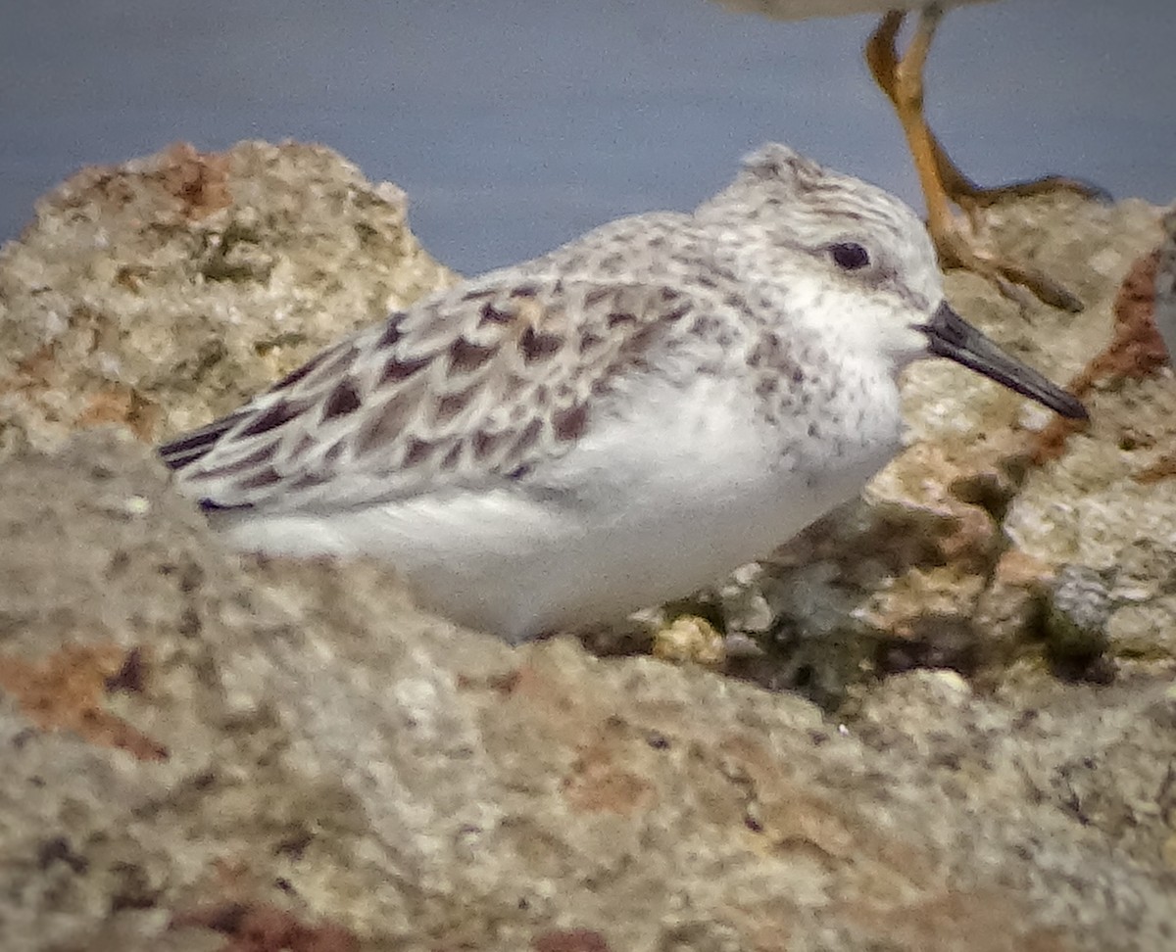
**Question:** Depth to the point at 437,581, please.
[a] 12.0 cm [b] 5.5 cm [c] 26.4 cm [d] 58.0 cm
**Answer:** c

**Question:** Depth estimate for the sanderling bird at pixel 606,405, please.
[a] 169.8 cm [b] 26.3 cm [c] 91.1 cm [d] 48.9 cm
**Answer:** b

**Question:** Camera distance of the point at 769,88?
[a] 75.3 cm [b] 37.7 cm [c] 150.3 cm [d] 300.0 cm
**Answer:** b

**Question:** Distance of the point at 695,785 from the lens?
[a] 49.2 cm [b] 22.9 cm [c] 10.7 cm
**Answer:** b

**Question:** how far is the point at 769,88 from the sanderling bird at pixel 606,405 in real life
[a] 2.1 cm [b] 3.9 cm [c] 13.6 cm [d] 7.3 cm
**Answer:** c

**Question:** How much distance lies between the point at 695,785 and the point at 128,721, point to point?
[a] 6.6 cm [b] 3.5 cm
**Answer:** a

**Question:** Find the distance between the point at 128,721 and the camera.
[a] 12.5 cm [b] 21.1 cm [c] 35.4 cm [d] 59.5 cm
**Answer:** b

